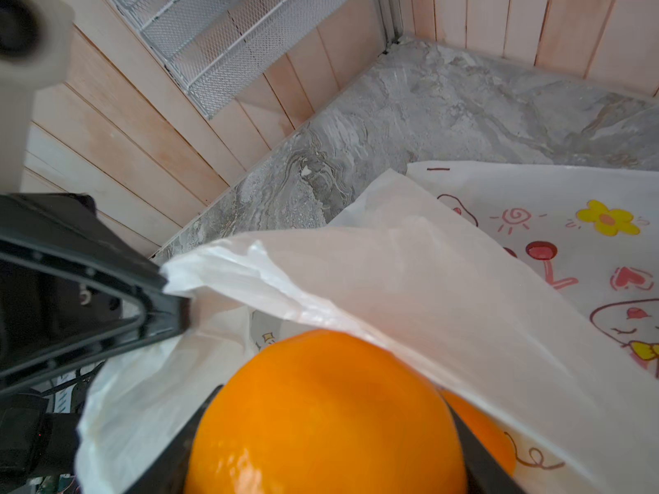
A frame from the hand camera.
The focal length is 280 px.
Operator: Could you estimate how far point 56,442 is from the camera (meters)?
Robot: Looks like 0.312 m.
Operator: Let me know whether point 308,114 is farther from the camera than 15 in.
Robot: Yep
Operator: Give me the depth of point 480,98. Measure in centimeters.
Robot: Point 480,98 sits about 38.1 cm away.
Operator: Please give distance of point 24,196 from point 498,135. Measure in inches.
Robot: They're about 16.4 in apart.
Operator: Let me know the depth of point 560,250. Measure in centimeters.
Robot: Its depth is about 25.0 cm.
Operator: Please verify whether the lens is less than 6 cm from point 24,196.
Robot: Nope
